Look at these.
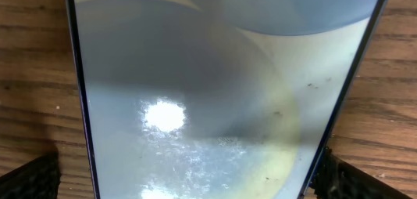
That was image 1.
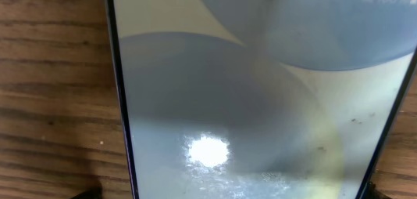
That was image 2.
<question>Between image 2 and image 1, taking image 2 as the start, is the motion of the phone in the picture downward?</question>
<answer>no</answer>
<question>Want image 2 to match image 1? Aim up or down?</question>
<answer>down</answer>
